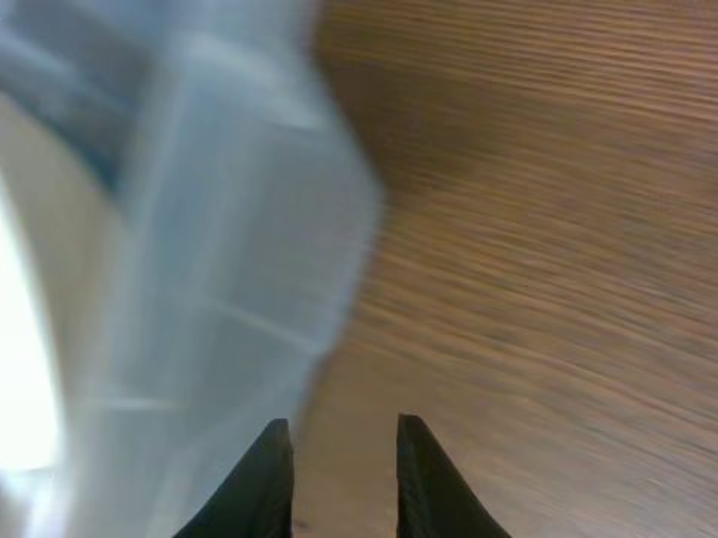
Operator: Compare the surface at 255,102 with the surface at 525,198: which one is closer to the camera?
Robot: The surface at 525,198
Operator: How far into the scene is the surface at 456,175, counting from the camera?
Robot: About 18.2 cm
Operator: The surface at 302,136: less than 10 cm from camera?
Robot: No
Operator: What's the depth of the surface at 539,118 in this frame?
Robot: About 17.5 cm
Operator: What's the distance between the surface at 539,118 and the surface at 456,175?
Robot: About 3.4 cm
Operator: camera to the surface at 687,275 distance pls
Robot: About 16.1 cm
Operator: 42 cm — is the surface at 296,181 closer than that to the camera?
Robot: Yes
